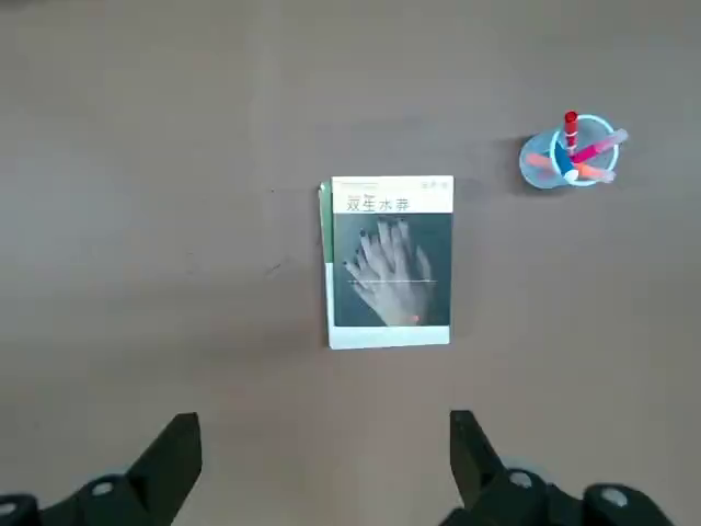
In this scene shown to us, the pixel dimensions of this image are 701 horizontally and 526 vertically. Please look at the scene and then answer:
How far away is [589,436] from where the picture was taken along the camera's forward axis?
2.251 feet

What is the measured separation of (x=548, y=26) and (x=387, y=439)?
675mm

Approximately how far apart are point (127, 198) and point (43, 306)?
21.1cm

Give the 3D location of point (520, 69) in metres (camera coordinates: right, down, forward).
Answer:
(0.251, -0.290, 0.625)

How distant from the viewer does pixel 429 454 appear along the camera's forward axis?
26.80 inches

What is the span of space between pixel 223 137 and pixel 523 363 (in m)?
0.576

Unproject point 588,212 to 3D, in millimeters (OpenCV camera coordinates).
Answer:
(365, -82, 650)

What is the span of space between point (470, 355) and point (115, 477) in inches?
24.57

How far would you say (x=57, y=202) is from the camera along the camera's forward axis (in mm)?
624

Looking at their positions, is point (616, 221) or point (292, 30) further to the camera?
point (616, 221)

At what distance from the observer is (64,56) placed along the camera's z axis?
60.3cm

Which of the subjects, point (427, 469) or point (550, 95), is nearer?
point (550, 95)

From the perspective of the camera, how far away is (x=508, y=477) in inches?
3.80

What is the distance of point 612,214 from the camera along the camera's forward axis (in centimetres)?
65.2

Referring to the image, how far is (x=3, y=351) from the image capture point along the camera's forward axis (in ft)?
2.113

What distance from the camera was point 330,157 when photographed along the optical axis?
2.072ft

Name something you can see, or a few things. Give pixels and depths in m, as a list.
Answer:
- book (393, 269): 0.599 m
